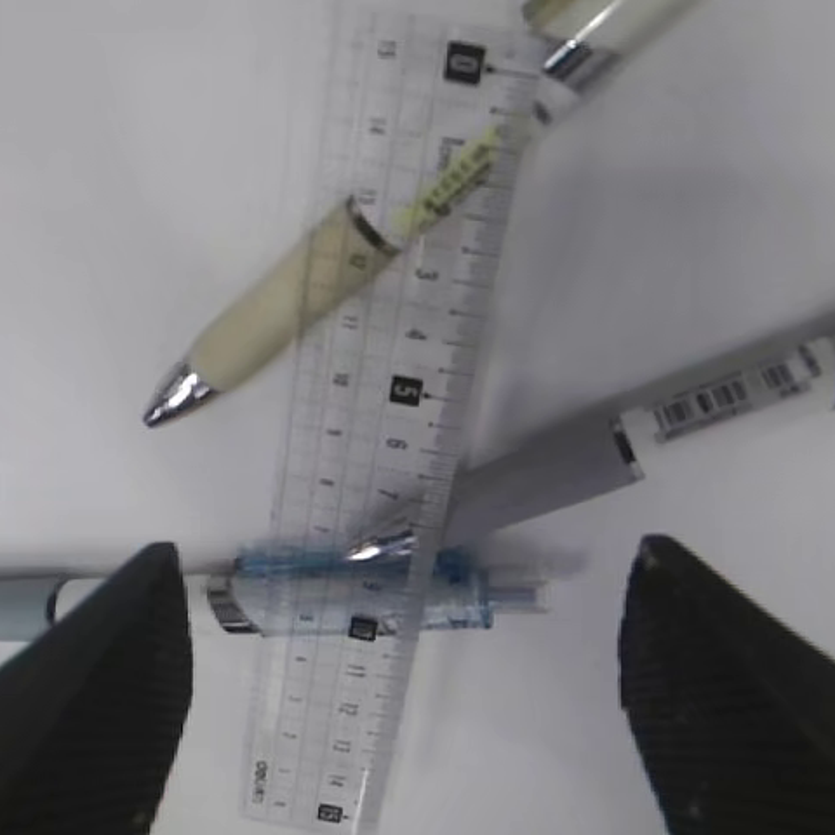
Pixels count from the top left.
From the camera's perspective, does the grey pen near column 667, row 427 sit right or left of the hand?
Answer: Right
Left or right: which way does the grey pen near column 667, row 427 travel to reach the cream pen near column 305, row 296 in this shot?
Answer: Left
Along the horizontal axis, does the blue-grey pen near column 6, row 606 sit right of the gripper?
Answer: No
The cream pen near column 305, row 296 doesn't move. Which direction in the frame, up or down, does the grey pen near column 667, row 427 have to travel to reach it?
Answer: Up
